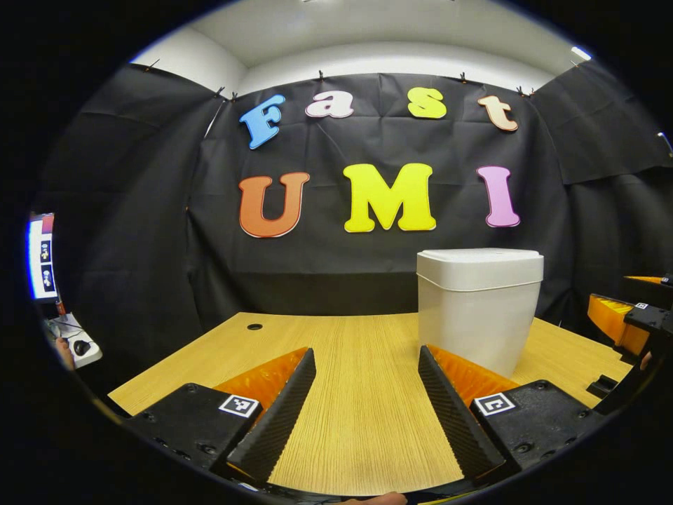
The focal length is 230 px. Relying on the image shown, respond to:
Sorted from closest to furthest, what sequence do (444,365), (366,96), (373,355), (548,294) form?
(444,365) < (373,355) < (548,294) < (366,96)

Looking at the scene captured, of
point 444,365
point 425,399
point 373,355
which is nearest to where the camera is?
point 444,365

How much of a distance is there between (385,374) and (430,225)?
60.2 centimetres

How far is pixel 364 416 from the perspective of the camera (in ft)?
0.833

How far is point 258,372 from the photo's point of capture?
106 millimetres

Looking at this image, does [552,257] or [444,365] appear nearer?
[444,365]

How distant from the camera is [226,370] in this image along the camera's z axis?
1.232 ft

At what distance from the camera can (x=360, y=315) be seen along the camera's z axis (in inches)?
29.55

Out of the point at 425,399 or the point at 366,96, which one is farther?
the point at 366,96

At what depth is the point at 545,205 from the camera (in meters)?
0.631

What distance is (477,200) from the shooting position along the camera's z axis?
722 millimetres

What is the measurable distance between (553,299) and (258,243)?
4.112 feet

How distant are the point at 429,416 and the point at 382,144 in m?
0.983

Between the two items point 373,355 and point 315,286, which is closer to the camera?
point 373,355

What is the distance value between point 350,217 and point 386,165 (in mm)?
276

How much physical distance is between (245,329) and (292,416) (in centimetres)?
62.4

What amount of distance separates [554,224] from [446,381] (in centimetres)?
103.6

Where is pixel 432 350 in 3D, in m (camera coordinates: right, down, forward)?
(0.064, 0.077, 0.129)

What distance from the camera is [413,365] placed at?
1.313 ft

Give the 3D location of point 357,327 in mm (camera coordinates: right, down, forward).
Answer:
(58, 261, 647)

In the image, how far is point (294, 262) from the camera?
790 mm

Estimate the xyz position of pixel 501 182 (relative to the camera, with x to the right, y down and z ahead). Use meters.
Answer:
(0.659, -0.337, 0.691)

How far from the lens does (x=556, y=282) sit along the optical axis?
23.51 inches
